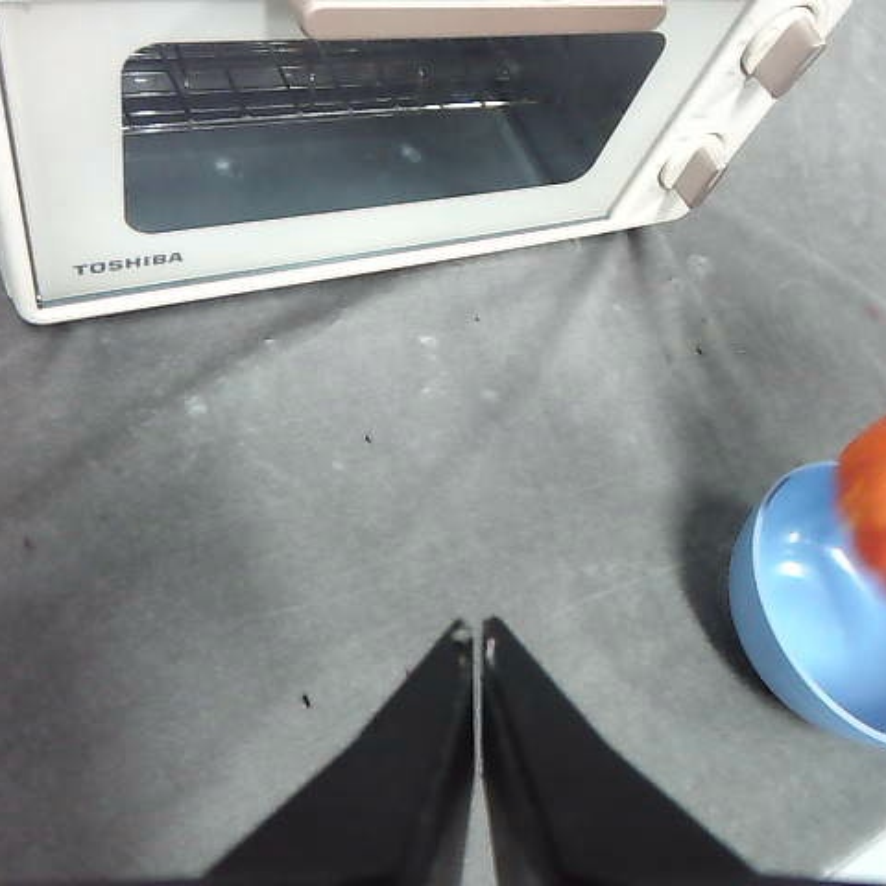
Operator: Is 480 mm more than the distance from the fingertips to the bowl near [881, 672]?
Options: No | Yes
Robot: Yes
